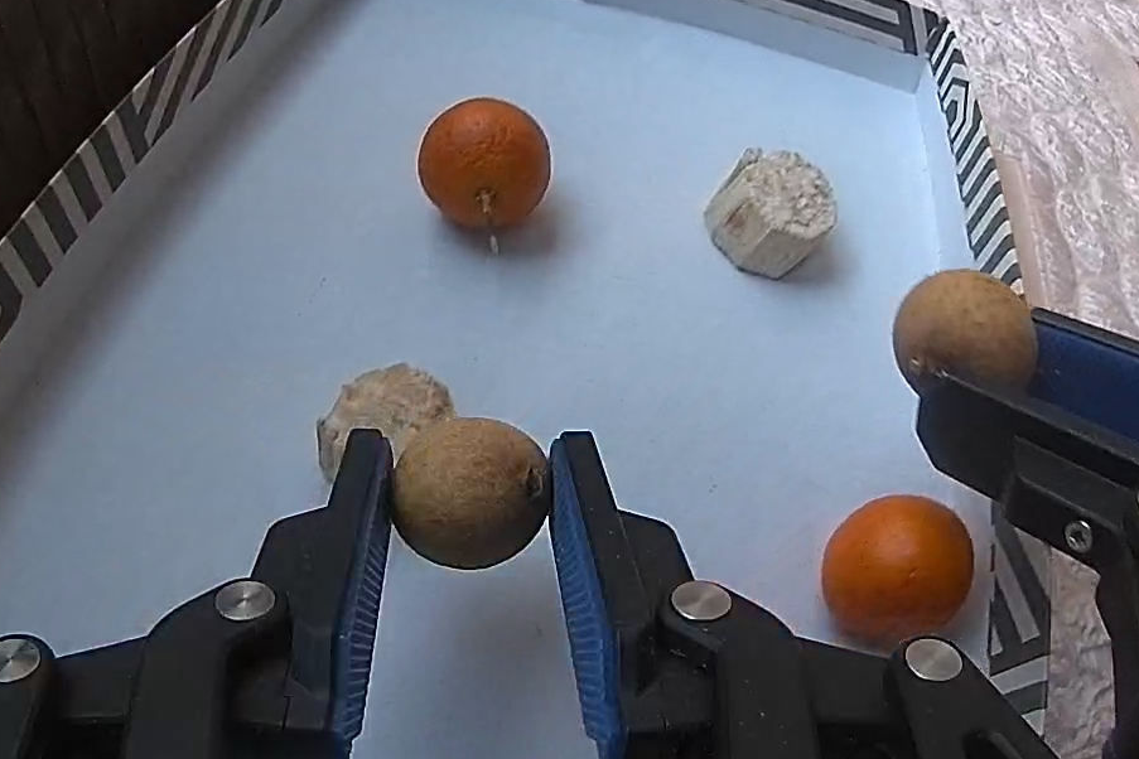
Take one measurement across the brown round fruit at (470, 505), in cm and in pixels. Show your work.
True size ≈ 2.3 cm
Edges: (470, 417), (470, 567)
Size in the image = 567 − 417 = 150 px
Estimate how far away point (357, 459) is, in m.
0.110
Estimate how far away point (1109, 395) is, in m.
0.101
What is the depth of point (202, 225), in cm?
19.9
